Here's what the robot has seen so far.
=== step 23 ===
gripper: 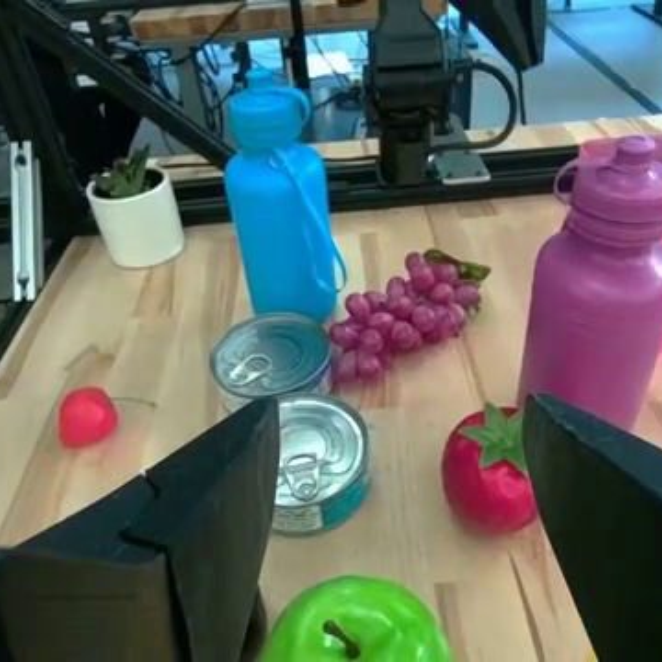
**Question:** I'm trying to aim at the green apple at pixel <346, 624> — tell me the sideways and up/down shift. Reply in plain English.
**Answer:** The end effector points straight at the green apple at pixel <346, 624> after shifting 15mm to the left and 138mm down.

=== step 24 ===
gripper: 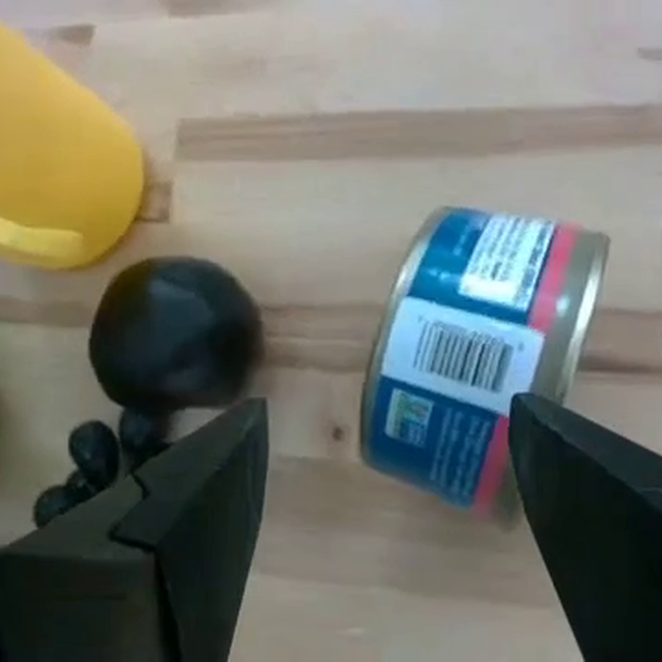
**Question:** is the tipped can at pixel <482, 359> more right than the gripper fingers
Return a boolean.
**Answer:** True

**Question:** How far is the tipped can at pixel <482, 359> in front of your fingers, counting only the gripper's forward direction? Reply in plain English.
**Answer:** The forward offset of the tipped can at pixel <482, 359> from the gripper's fingertips along the tool axis is 27mm.

